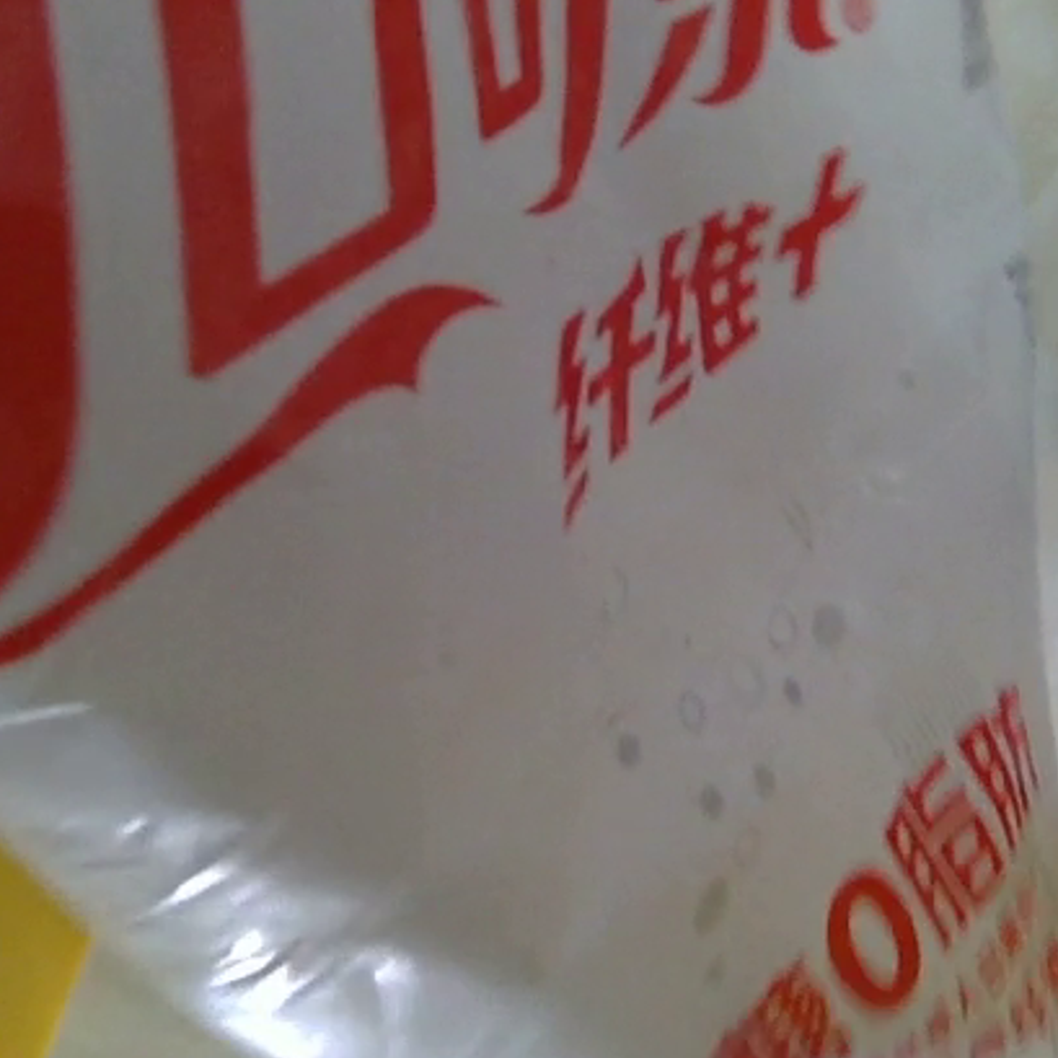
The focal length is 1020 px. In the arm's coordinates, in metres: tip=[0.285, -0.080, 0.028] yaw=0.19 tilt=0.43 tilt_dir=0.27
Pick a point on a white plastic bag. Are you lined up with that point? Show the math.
White plastic bag: at (381, 653)
Going straight down, the gripper lands at: (529, 734)
Offset right in the picture ≈ -0.021 m
Offset up in the picture ≈ 0.037 m
Picture right, in the arm's axes = (cos(yaw), sin(yaw)) = (cos(0.19), sin(0.19)) = (0.982, 0.189)
Picture up, in the arm's axes = (-sin(yaw), cos(yaw)) = (-0.189, 0.982)
Move = offset right × picture right + offset up × picture up = -0.021 × (0.982, 0.189) + 0.037 × (-0.189, 0.982) = (-0.028, 0.032) m
Goal = tip + move = (0.285, -0.080) + (-0.028, 0.032) = (0.257, -0.048) m
Length of the move = √((-0.028)² + 0.032²) = 0.043 m
Lined up (within 0.02 m)? 0.043 ≥ 0.02, so no
